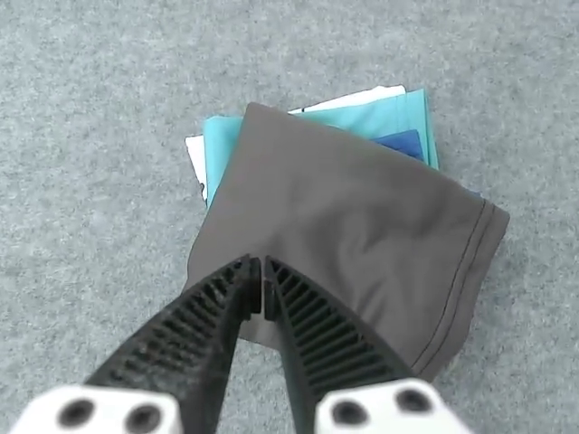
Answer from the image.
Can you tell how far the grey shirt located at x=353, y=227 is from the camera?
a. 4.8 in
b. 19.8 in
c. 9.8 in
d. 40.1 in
c. 9.8 in
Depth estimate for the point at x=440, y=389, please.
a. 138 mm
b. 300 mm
b. 300 mm
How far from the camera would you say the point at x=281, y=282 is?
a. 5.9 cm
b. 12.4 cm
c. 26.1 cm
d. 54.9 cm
b. 12.4 cm
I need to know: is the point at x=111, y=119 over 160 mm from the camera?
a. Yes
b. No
a. Yes
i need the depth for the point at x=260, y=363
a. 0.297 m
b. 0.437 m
a. 0.297 m
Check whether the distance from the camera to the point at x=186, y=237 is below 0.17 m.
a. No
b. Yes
a. No
